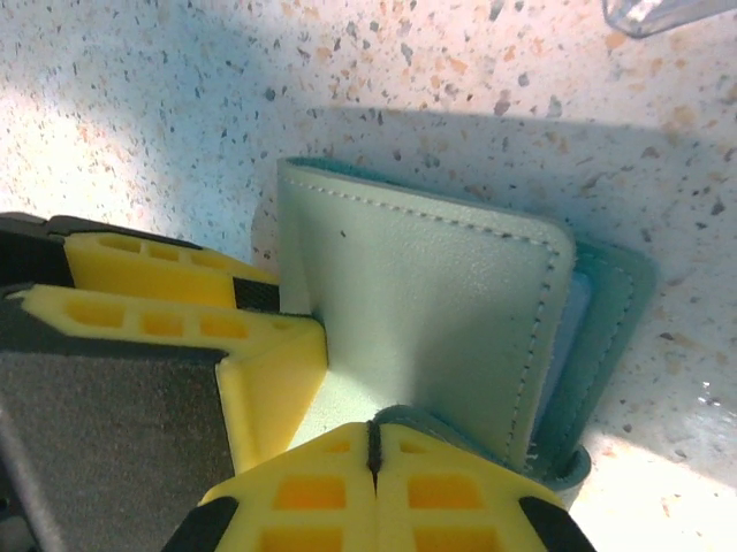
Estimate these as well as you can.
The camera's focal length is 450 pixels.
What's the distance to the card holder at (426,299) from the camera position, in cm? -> About 8.8 cm from the camera.
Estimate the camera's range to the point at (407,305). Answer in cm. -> I'd estimate 9.2 cm.
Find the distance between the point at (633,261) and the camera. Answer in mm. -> Maybe 81 mm.
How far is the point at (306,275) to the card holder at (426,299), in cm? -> Roughly 3.6 cm.
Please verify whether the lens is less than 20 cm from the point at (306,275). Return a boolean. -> True
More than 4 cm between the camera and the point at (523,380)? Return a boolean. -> True
